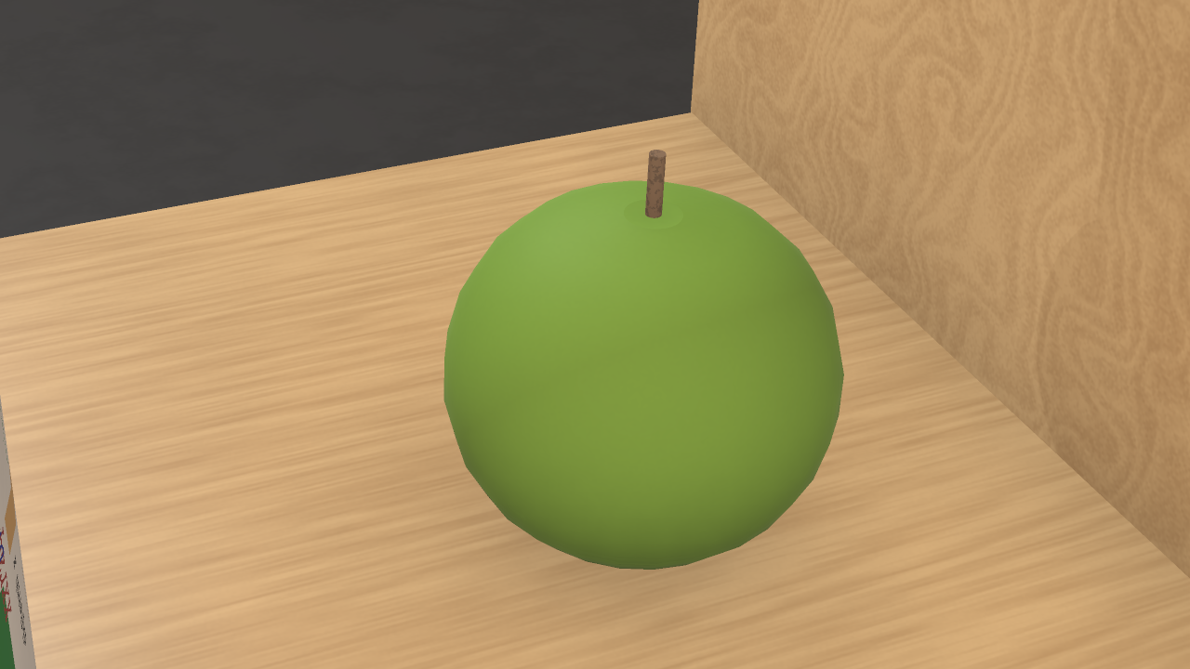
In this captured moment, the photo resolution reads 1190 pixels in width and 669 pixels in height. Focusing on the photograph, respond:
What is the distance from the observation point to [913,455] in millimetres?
366

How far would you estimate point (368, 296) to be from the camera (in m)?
0.40

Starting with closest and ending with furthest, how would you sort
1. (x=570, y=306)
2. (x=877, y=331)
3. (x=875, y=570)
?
(x=570, y=306), (x=875, y=570), (x=877, y=331)

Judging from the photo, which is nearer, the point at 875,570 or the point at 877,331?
the point at 875,570

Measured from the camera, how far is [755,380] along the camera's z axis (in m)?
0.31

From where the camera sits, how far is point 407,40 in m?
1.15

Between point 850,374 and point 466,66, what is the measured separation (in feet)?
2.51

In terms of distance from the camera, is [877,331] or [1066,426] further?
[877,331]

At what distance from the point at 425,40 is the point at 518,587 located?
0.85m

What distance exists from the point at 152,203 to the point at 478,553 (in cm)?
68.7

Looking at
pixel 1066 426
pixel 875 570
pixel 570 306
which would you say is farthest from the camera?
pixel 1066 426

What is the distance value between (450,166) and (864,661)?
0.542ft

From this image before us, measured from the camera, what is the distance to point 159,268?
1.332 ft

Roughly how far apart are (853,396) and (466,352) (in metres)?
0.09

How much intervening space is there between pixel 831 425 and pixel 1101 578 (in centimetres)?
5.4

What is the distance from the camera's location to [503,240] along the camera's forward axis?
32.5cm

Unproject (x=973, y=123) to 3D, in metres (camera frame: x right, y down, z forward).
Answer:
(0.066, -0.037, 0.371)

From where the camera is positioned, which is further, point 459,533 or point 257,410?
point 257,410

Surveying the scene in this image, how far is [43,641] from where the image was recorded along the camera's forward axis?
31.7cm

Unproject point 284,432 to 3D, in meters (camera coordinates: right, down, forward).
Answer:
(-0.053, 0.017, 0.364)

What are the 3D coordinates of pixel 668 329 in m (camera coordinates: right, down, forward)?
(0.010, -0.001, 0.303)

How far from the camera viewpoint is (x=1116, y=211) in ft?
1.11

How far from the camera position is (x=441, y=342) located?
1.277ft
